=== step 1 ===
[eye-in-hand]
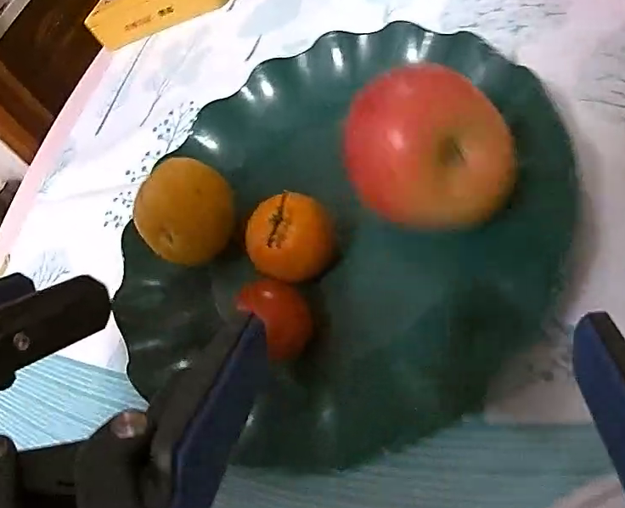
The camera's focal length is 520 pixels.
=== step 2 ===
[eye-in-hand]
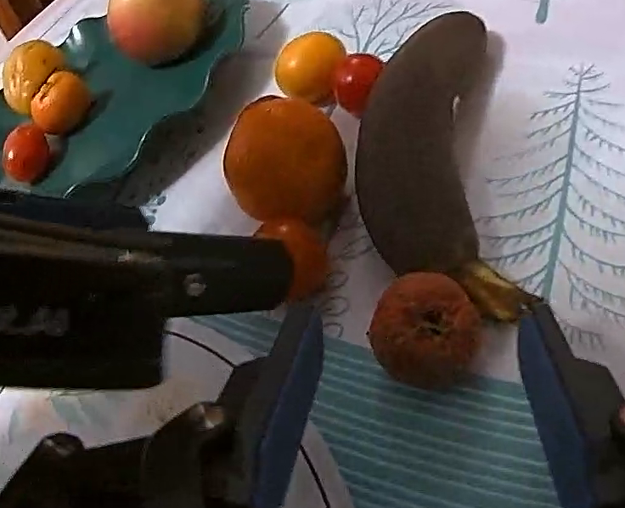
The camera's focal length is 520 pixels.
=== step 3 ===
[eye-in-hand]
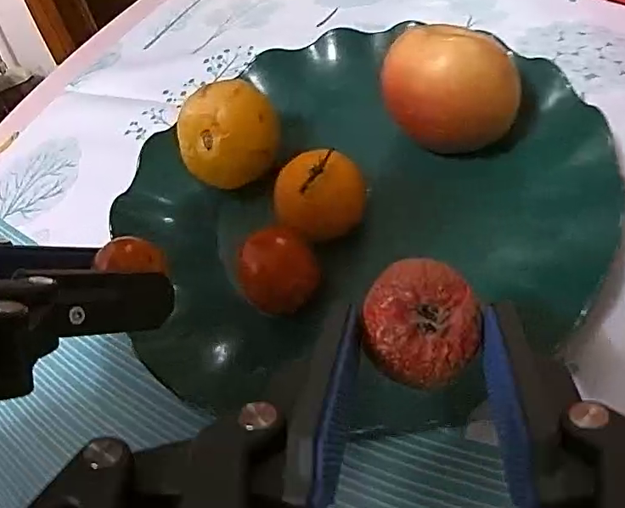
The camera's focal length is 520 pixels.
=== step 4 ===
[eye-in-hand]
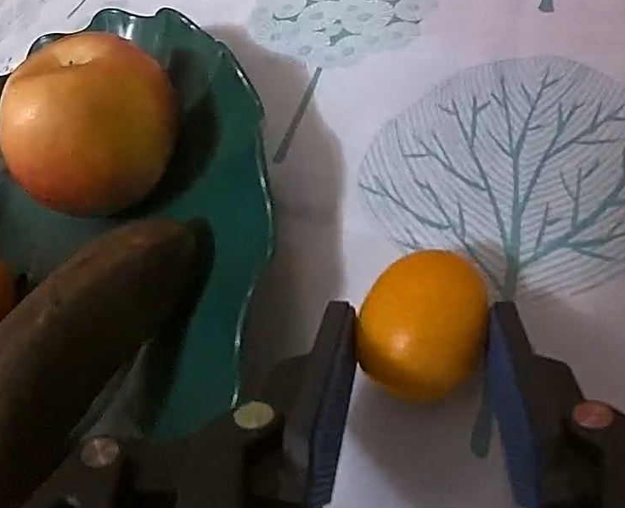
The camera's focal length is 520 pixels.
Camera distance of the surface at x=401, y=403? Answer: 13.2 centimeters.
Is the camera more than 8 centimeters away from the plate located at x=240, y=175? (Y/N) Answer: Y.
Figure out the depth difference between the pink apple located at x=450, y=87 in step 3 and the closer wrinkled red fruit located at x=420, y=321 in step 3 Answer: 9.2 centimeters.
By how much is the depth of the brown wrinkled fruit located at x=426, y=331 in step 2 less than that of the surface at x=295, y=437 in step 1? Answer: 6.8 centimeters.
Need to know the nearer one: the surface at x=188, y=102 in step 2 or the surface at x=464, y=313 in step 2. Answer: The surface at x=464, y=313 in step 2.
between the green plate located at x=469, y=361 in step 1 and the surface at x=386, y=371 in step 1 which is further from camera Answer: The surface at x=386, y=371 in step 1.
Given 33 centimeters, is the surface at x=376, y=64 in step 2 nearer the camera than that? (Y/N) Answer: Y.
